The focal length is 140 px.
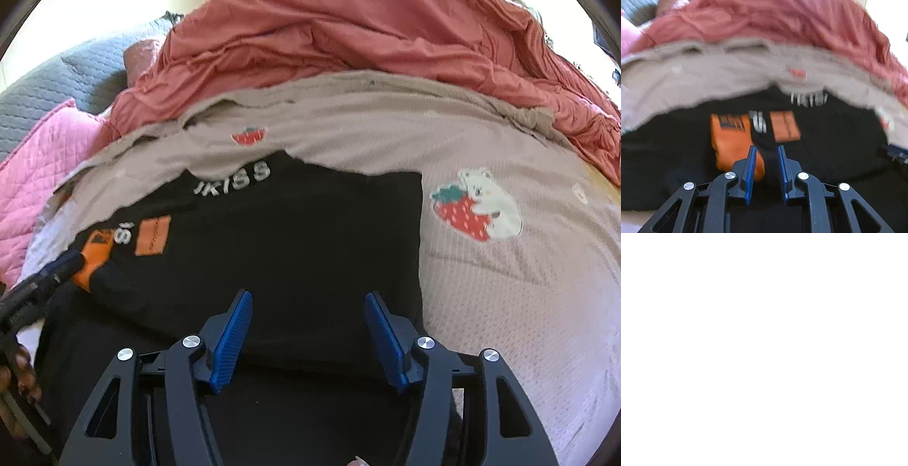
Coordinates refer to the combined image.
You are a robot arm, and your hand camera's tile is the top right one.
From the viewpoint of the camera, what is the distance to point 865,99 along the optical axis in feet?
1.109

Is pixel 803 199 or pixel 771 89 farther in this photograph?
pixel 771 89

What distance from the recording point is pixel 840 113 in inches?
9.85

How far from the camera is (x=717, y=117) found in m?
0.168

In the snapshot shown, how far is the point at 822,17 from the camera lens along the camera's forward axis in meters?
0.407

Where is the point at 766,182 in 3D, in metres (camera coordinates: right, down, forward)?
(0.002, 0.069, 0.129)

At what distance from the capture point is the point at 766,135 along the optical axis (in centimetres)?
18.2

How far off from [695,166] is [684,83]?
198mm

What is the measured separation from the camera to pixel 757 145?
165 millimetres

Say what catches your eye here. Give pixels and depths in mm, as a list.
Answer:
- orange cuff [733, 140]: 151 mm

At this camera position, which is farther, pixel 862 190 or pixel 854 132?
pixel 854 132

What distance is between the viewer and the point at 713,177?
125 mm

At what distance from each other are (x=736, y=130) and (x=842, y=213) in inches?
5.55

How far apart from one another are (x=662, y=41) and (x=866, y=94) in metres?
0.786

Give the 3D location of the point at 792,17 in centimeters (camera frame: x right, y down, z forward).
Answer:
(10.9, -39.1, 42.2)

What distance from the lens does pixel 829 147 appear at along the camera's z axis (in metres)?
0.187

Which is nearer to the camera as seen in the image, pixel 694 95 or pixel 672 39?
pixel 694 95

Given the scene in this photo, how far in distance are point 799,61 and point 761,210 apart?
0.429 meters
